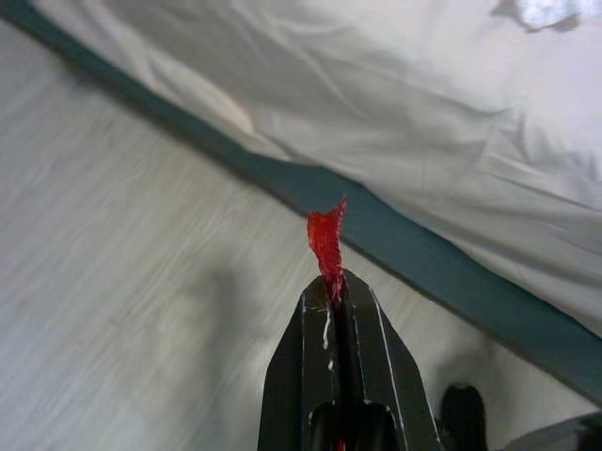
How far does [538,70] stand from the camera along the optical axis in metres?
0.24

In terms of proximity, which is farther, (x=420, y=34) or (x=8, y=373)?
(x=8, y=373)

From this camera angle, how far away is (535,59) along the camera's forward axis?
238mm

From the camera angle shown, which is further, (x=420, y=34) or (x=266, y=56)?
(x=266, y=56)

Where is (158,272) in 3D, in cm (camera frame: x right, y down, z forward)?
(-23.8, 7.6, 62.1)

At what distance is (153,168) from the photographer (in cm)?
67.2

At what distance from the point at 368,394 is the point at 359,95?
28.5cm

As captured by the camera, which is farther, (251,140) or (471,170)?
(251,140)

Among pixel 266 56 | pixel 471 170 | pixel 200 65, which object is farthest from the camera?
pixel 200 65

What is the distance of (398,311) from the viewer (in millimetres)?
623

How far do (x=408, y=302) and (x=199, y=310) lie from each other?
13.29 inches

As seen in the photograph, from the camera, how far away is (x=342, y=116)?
34.1cm

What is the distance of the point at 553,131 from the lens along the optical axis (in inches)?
9.64

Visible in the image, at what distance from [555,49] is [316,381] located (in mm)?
267

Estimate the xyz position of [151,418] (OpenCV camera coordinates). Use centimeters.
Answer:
(-22.2, 28.2, 55.3)

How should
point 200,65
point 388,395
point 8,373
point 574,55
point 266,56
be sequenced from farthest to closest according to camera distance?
point 8,373 > point 200,65 > point 266,56 > point 574,55 > point 388,395

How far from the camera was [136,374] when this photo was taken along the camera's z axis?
0.57 m

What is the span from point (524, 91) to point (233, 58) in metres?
0.27

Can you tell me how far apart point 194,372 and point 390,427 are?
1.891ft

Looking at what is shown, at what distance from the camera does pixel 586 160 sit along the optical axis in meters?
0.24

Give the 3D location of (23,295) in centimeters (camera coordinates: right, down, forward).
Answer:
(-45.0, 11.3, 60.8)

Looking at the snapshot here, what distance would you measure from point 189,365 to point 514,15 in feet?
1.88

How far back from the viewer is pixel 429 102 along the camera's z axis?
0.28 metres
